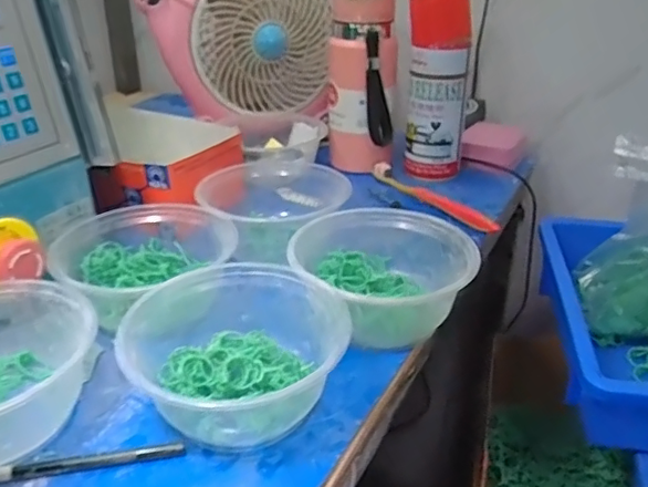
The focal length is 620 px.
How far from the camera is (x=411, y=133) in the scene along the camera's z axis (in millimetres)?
698

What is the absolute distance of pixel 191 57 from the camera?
0.72m

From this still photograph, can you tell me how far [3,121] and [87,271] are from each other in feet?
0.41

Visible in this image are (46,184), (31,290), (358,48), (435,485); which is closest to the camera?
(31,290)

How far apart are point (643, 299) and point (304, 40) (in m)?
0.47

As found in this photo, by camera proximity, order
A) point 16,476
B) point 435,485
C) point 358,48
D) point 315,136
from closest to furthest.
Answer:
point 16,476, point 358,48, point 315,136, point 435,485

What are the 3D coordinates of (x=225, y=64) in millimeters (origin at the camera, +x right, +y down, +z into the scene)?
(-117, -210, 728)

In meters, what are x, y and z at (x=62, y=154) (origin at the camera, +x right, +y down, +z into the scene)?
(-0.196, -0.067, 0.464)

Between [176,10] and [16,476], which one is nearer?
[16,476]

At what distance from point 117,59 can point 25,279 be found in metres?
0.69

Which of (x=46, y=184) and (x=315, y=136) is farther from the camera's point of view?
(x=315, y=136)

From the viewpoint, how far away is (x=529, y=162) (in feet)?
2.51

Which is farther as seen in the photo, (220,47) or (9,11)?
(220,47)

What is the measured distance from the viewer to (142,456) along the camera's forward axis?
0.36m

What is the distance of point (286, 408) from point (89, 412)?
128 millimetres

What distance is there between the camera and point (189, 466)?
353 millimetres

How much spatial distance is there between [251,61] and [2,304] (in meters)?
0.43

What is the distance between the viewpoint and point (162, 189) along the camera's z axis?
56.5 cm

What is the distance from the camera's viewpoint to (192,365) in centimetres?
37.9

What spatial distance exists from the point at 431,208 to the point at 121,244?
1.060ft

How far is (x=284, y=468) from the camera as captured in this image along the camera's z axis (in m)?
0.36

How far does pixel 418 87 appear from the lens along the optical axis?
2.204 feet

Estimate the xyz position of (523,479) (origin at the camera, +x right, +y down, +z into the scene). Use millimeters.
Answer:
(209, 247, 647)
